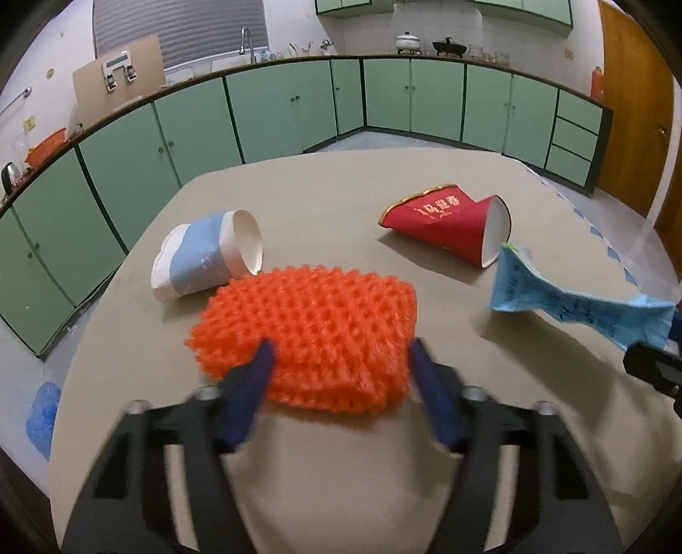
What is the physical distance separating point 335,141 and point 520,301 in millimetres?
2238

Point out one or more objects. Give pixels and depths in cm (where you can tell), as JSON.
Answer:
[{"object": "beige table", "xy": [333, 196], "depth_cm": 26.5}, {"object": "blue-and-white paper cup", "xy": [204, 260], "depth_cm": 15.4}, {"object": "carton", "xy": [575, 307]}, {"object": "blue bag", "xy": [43, 418]}, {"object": "orange foam net", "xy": [307, 328]}, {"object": "crushed red paper cup", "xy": [448, 225], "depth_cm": 16.2}]

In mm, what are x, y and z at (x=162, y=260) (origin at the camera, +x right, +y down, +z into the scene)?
(-132, -14, 158)

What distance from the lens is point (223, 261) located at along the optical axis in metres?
0.156

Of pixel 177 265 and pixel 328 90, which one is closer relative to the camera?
pixel 177 265

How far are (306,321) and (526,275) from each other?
11.3 centimetres

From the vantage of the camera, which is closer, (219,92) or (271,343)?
(271,343)

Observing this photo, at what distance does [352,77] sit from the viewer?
5.858ft

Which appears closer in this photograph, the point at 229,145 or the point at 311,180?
the point at 311,180

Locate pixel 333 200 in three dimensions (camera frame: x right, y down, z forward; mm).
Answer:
(-9, -80, 257)

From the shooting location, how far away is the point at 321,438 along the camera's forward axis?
0.354 ft

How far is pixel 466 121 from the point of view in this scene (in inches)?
63.94

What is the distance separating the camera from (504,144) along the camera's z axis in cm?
154.6

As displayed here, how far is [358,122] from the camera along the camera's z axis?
213.7cm

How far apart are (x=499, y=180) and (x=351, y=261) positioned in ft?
0.788

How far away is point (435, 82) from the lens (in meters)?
1.540

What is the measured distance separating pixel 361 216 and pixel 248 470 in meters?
0.212

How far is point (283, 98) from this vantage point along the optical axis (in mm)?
1408
